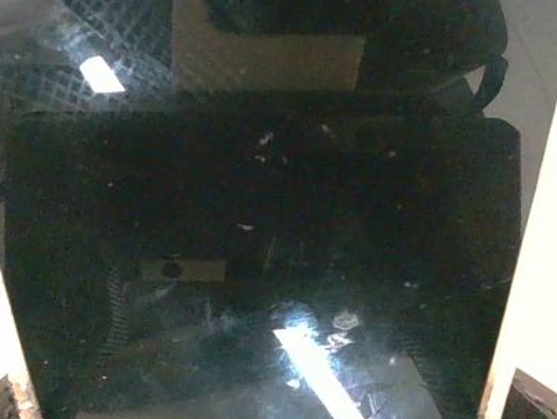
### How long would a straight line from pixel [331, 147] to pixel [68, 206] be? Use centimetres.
3.8

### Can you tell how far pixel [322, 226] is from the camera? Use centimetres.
8.0

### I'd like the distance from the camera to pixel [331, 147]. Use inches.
3.0

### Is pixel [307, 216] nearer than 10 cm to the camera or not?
yes

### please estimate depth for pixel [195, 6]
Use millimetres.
68

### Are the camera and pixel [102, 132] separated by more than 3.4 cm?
yes

